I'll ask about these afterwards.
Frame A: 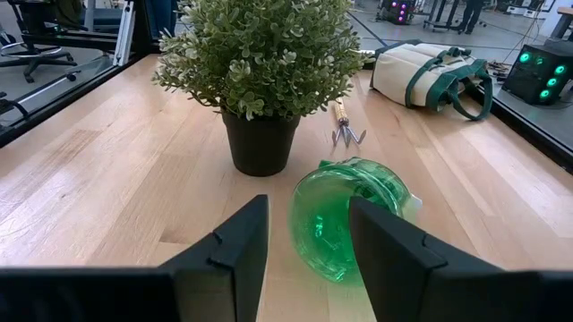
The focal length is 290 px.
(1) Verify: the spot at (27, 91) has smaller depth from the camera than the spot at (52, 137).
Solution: No.
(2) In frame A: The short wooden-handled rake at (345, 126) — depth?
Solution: 436 millimeters.
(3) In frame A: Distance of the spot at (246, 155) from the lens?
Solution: 308 millimeters.
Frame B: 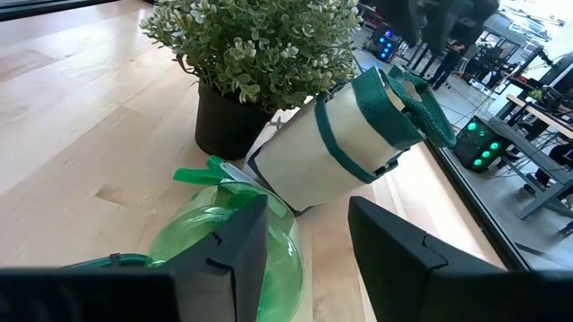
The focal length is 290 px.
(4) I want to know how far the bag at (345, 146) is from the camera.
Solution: 203 millimeters.
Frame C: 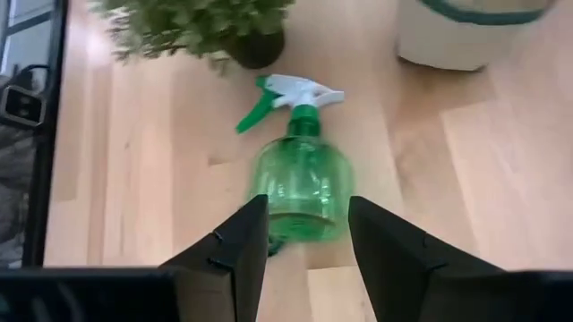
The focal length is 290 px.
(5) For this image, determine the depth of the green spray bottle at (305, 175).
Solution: 199 millimeters.
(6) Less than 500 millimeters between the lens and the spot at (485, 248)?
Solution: Yes.
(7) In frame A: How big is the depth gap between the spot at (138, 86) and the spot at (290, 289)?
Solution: 291 millimeters.
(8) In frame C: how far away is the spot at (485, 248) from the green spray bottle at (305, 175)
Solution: 158 millimeters.
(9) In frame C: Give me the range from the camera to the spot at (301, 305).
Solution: 257 millimeters.
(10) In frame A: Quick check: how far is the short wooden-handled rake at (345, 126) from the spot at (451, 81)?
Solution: 196 millimeters.
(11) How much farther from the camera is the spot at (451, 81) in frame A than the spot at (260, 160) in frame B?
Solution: 210 millimeters.
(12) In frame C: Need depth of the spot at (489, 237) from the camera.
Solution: 227 millimeters.
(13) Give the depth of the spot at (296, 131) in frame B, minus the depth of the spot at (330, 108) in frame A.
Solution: -258 millimeters.
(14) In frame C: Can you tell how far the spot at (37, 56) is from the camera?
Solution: 431 millimeters.
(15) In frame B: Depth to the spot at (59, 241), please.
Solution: 188 millimeters.
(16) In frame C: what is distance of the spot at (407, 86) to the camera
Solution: 272 millimeters.
